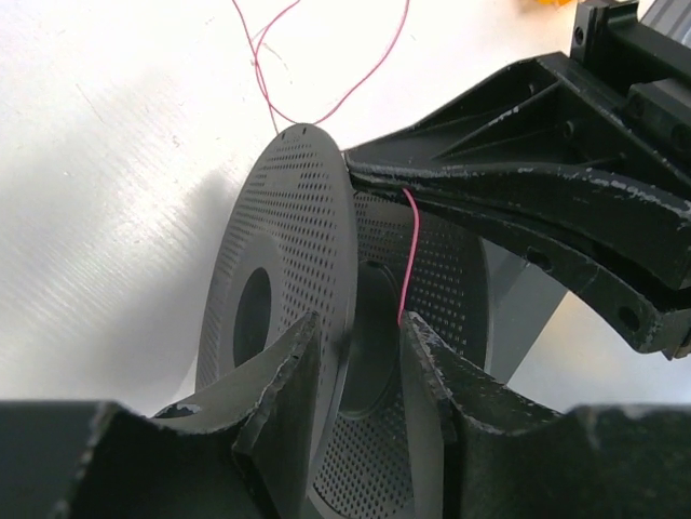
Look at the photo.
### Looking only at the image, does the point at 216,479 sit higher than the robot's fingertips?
No

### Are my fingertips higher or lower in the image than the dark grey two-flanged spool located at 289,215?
Lower

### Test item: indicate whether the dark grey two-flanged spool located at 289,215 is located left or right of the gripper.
Left

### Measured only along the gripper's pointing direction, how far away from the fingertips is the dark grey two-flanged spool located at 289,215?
6.5 cm

